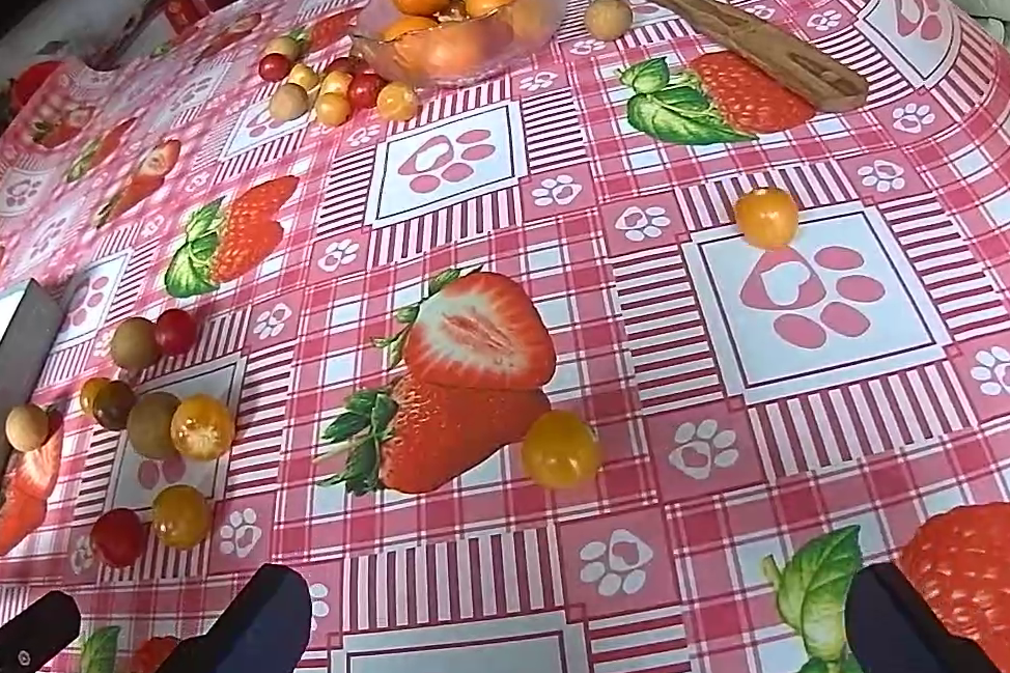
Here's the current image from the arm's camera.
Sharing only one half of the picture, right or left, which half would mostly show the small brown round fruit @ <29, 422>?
Left
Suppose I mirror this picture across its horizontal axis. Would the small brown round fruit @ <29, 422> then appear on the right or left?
Left
